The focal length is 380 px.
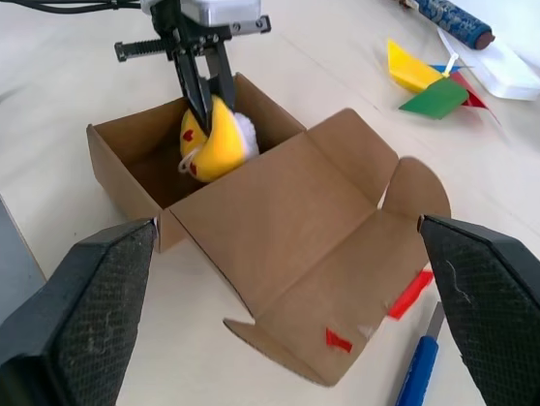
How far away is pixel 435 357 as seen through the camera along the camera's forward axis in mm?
270

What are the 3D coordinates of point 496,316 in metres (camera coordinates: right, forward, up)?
(0.041, 0.069, -0.021)

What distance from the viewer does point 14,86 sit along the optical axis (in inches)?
14.56

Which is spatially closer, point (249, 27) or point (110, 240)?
point (110, 240)

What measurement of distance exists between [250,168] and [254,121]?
78mm

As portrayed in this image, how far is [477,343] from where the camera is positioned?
7.5 centimetres

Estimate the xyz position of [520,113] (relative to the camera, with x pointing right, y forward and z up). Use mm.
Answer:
(356, 534, 127)

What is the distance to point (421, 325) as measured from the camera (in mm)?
299

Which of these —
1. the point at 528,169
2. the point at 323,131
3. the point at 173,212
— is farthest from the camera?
the point at 528,169

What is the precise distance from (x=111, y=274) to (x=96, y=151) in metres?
0.226

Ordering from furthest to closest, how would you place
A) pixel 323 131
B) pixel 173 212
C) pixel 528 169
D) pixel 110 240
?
pixel 528 169, pixel 323 131, pixel 173 212, pixel 110 240

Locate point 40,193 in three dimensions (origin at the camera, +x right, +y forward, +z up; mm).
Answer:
(-183, 302, 8)

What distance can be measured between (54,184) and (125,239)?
10.75 inches

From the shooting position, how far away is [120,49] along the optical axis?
0.923 feet

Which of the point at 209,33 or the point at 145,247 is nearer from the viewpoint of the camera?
the point at 145,247

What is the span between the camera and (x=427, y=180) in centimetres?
28.2

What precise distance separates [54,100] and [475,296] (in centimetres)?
40.2

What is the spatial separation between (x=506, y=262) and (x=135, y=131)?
274 millimetres

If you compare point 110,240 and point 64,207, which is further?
point 64,207

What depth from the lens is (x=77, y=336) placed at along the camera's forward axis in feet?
0.195

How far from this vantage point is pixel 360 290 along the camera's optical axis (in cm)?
26.8

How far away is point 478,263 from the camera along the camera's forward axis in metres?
0.074

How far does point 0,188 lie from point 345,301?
278 mm
